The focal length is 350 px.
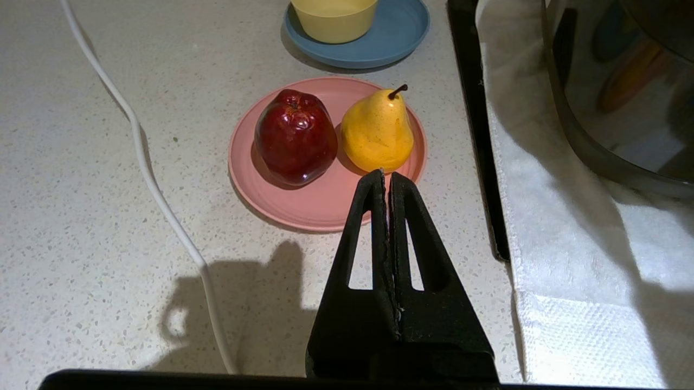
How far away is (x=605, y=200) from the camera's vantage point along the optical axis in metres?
0.328

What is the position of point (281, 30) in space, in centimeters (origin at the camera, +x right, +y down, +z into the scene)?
(-8.9, -23.1, 47.6)

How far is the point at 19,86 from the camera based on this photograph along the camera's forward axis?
402 millimetres

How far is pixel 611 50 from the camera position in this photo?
0.870 feet

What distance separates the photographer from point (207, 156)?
35.6cm

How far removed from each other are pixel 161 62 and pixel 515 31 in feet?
1.499

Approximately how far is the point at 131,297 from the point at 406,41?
1.392 feet

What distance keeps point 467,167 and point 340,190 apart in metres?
0.138

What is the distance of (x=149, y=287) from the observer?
0.931 ft

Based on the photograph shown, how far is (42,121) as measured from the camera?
0.375 m

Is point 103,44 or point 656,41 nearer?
point 656,41

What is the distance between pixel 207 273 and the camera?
11.48 inches

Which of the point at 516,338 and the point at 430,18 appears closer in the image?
the point at 516,338

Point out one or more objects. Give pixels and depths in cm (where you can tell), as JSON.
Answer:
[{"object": "white cloth", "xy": [585, 260], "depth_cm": 30.3}, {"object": "white cable", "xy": [160, 201]}]

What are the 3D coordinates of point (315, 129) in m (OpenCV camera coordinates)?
(-0.025, -0.057, 0.283)

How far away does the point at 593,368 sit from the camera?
0.259 meters

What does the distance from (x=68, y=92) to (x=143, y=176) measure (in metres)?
0.168

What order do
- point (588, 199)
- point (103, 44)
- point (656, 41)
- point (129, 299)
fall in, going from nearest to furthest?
point (656, 41) → point (129, 299) → point (588, 199) → point (103, 44)
